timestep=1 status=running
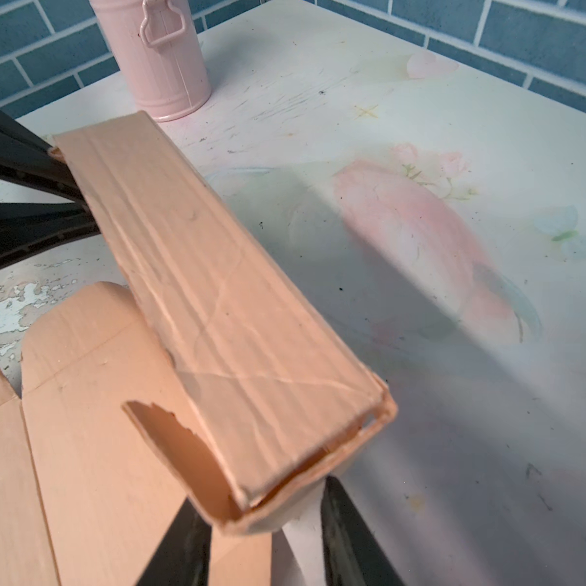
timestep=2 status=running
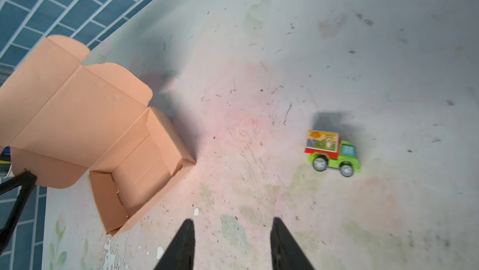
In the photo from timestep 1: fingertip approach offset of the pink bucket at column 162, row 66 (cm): 34.3
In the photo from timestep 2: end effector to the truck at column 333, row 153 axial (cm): 9.0
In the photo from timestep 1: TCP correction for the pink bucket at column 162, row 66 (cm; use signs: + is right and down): -9.6, -14.1
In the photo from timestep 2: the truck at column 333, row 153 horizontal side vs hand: right
